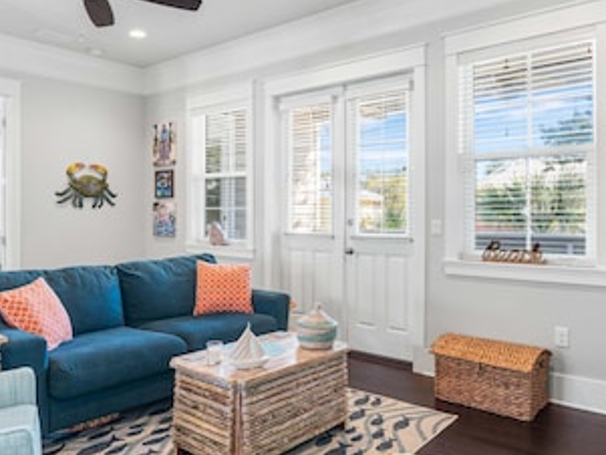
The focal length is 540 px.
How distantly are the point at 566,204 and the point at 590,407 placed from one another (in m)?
1.25

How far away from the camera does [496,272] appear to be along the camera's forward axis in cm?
376

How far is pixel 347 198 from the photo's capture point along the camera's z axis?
470 centimetres

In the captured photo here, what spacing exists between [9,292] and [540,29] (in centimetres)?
364

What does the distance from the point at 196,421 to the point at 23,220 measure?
11.6ft

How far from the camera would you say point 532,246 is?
3.68 m

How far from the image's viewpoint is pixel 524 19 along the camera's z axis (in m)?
3.61

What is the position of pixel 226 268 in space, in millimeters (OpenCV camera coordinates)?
(-605, 312, 4144)

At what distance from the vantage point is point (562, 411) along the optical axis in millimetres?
3418

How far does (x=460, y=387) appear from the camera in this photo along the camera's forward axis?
3.49 meters

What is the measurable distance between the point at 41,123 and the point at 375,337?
3861 millimetres

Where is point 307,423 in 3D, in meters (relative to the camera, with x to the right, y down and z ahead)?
(0.01, 1.01, 2.82)

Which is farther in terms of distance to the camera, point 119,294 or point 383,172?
point 383,172

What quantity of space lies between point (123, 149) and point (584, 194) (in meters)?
4.65

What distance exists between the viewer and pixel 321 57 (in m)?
4.73

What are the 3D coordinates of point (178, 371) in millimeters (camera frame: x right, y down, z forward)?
(-639, 722, 2708)

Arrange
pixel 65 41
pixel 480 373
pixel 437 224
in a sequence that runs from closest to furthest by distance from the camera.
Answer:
pixel 480 373, pixel 437 224, pixel 65 41

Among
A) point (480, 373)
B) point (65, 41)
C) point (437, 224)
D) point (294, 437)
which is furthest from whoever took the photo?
point (65, 41)

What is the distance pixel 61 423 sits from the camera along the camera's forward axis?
2803mm

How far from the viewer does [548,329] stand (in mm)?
3585

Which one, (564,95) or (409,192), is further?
(409,192)

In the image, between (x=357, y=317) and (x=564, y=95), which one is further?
(x=357, y=317)

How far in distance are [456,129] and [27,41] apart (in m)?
4.07
